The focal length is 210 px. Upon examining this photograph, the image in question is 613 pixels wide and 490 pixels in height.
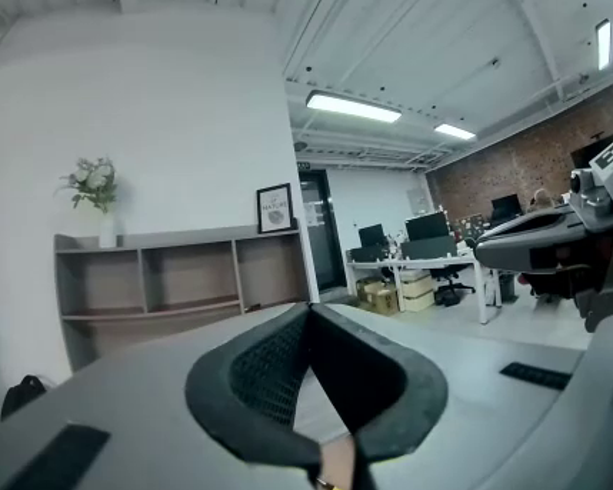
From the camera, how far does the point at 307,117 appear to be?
8.264 feet

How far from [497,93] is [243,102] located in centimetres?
411.6

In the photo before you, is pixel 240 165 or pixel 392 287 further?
pixel 392 287

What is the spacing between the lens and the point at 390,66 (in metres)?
1.78

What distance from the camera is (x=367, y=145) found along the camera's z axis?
3.40m

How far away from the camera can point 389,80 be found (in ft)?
6.66

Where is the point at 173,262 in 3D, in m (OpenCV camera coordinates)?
(-0.510, 0.082, 0.772)

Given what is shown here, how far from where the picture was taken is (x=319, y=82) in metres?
1.95

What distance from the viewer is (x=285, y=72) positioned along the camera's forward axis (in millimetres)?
1725

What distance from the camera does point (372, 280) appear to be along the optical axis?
400.1 cm

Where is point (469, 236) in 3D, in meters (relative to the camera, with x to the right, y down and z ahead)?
(1.946, -0.028, 2.252)

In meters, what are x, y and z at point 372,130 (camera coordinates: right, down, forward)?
(1.124, -1.890, 3.192)

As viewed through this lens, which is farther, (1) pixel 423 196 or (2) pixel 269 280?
(1) pixel 423 196

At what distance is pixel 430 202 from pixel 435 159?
1.14 m

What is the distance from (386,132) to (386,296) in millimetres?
2756

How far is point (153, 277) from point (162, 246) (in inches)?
6.86

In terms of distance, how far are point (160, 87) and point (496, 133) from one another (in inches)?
229.16

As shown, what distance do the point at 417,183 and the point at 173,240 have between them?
5732 mm

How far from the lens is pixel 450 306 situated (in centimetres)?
283.9

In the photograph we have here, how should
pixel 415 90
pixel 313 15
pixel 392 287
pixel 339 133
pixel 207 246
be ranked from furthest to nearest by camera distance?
pixel 392 287 > pixel 339 133 > pixel 415 90 > pixel 313 15 > pixel 207 246

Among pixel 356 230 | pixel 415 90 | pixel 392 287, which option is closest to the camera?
pixel 415 90

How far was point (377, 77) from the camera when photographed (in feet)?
6.45
